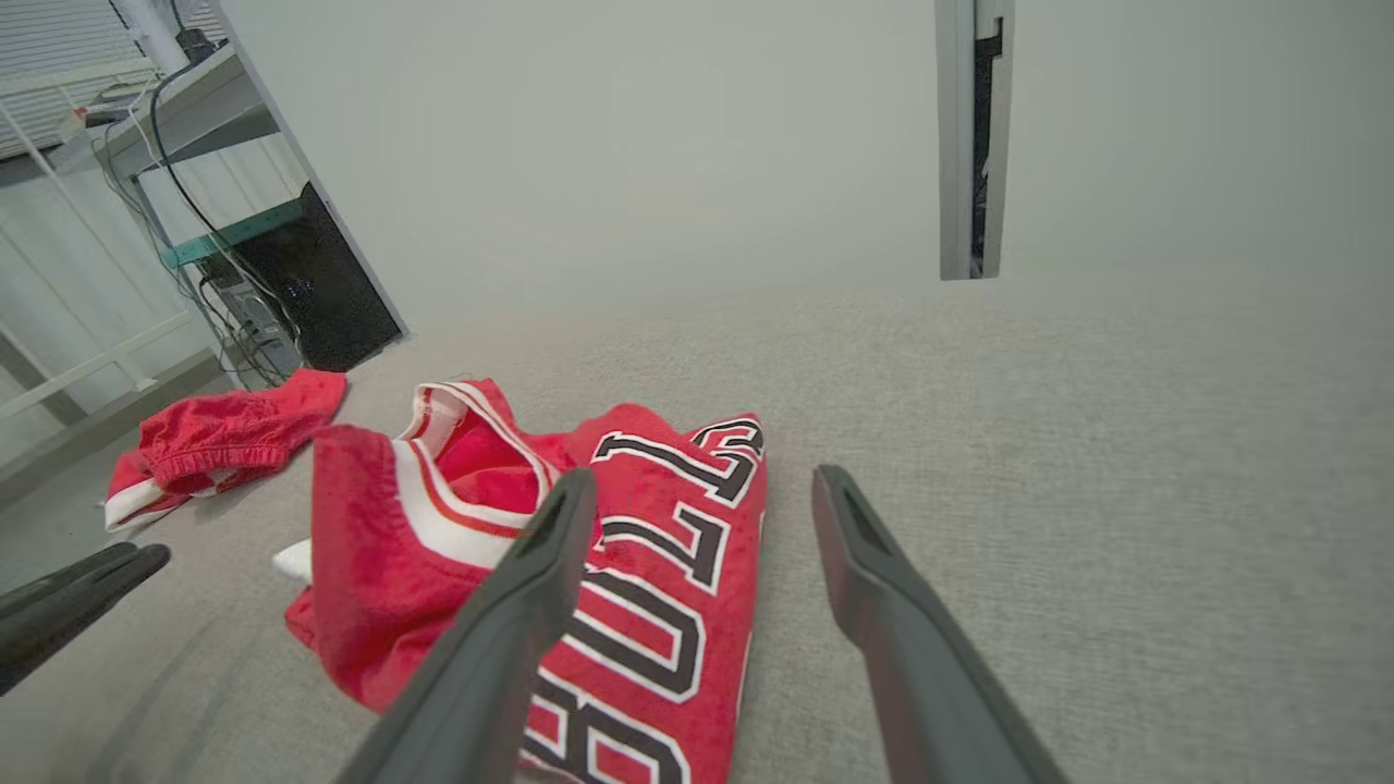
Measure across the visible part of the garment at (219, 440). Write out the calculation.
True size ≈ 6.9 cm
Edges: (202, 396), (238, 485)
Size in the image = √((238 − 202)² + (485 − 396)²) = 96 px
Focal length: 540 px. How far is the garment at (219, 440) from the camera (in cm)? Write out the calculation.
Distance from the camera = focal length × true size / size in the image = 540 × 6.9 / 96 = 38.8 cm
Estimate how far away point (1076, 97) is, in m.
0.512
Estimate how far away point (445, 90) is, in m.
0.728
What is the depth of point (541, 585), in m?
0.078
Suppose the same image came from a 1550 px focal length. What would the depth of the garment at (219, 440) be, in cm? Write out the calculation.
Distance from the camera = focal length × true size / size in the image = 1550 × 6.9 / 96 = 111.4 cm
